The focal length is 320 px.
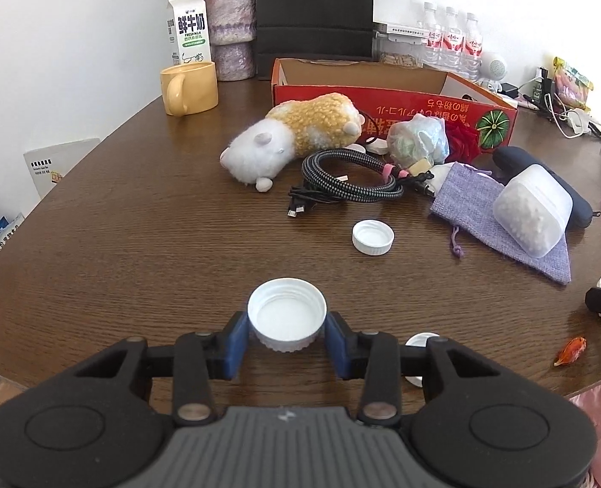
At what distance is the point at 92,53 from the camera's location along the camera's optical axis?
651 mm

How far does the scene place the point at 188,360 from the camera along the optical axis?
0.079 meters

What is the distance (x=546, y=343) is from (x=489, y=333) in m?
0.049

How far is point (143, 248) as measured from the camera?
0.729ft

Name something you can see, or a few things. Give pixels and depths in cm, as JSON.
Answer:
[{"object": "white bottle cap", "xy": [287, 319], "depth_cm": 15.4}, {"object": "brown wooden table", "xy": [120, 256], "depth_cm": 21.6}, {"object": "lilac cloth pouch", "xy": [472, 202], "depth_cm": 25.0}, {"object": "red cardboard box", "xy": [395, 102], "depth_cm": 32.6}, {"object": "frosted plastic tub", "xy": [533, 207], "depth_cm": 19.7}]

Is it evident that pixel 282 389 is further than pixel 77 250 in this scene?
No

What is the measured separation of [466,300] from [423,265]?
4.0 centimetres

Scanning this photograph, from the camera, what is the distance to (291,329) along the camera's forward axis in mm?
150

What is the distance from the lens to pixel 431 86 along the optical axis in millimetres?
512

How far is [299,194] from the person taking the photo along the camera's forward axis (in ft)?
0.796

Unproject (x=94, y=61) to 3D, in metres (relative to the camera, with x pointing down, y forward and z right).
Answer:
(-0.537, 0.669, -0.598)

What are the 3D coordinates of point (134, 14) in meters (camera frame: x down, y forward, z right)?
(-0.617, 0.595, -0.436)

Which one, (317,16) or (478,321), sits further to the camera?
(317,16)

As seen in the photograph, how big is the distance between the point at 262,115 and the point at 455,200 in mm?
315

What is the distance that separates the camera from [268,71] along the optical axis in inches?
24.93

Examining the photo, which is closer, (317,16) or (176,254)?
(176,254)

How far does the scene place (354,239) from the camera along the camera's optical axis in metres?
0.221

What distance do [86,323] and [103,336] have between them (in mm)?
19
